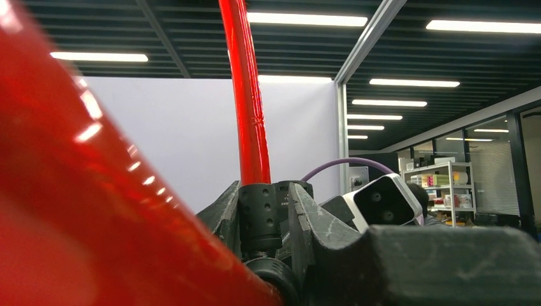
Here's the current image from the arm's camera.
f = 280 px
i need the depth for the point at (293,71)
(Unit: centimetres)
The camera is 308.7 centimetres from the point at (293,71).
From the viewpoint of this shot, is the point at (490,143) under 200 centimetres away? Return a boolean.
false
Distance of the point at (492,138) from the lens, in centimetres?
The camera is 423.0 centimetres from the point at (492,138).
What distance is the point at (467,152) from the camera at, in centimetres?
It's 448.5 centimetres away.
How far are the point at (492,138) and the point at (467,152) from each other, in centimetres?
38.7 centimetres
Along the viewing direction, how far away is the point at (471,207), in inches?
The camera is 167.6 inches from the point at (471,207).
